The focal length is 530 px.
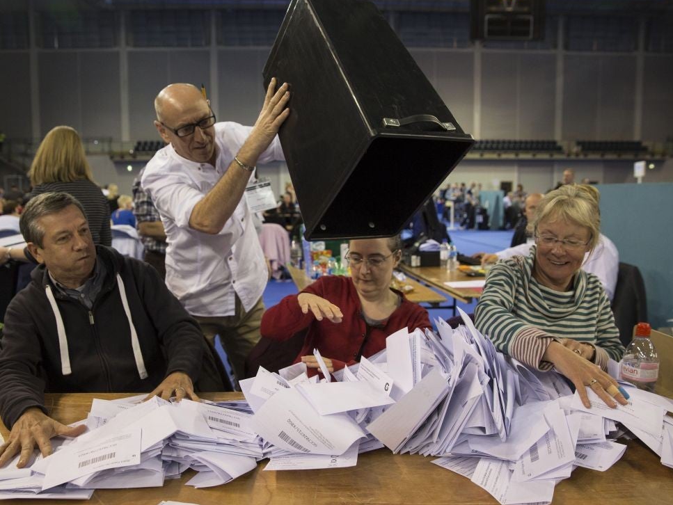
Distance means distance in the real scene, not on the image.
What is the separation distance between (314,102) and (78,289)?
1028 millimetres

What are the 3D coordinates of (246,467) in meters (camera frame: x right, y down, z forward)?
(-0.17, 0.41, 1.01)

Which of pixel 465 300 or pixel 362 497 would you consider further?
pixel 465 300

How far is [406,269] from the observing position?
4.16 meters

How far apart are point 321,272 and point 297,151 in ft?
8.22

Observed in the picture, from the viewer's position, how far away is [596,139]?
17.3 metres

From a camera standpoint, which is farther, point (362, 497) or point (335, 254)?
point (335, 254)

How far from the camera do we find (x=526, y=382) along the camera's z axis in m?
1.19

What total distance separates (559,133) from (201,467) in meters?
18.5

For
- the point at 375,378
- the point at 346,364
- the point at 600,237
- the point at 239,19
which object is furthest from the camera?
the point at 239,19

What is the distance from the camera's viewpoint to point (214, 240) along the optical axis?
1941 mm

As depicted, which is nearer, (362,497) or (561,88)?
(362,497)

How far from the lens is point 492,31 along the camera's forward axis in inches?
302

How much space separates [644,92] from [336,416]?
19.8 meters

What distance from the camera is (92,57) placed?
15899 mm

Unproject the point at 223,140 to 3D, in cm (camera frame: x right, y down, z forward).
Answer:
(-41, -41, 191)

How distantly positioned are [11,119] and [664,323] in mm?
17957

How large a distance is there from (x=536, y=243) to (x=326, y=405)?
0.95 m

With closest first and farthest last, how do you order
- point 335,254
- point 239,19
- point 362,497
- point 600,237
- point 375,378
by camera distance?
point 362,497 < point 375,378 < point 600,237 < point 335,254 < point 239,19

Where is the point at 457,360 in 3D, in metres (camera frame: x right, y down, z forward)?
(0.25, 0.22, 1.08)

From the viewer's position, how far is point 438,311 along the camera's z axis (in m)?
5.62

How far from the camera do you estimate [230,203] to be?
4.94 feet

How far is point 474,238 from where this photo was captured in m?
12.8
